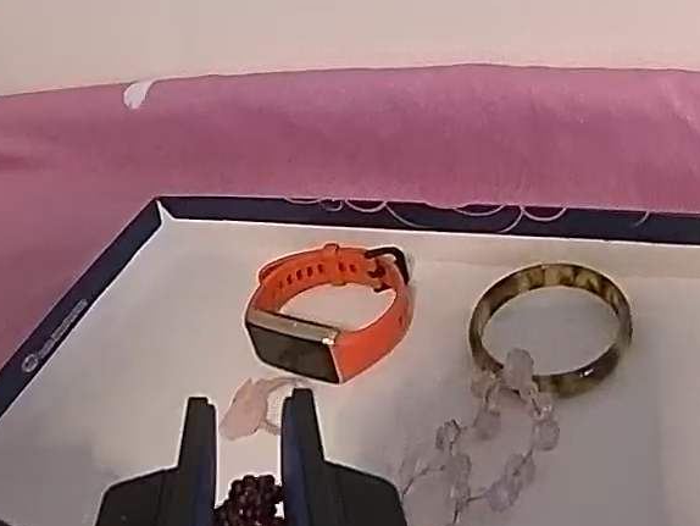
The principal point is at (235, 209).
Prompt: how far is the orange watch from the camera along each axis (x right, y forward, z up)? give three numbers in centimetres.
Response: 2.9, 27.2, -4.3

